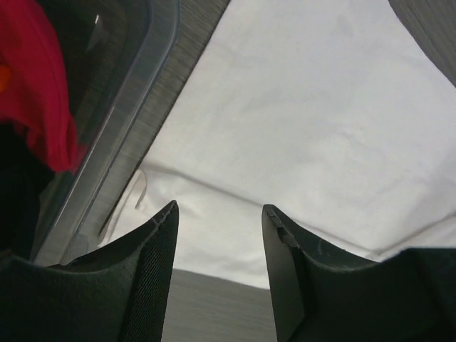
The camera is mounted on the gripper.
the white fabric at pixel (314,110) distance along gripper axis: 6in
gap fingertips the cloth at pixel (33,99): 5in
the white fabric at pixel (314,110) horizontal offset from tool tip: right by 4in
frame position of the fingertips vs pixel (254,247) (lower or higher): higher
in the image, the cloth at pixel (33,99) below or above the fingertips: above
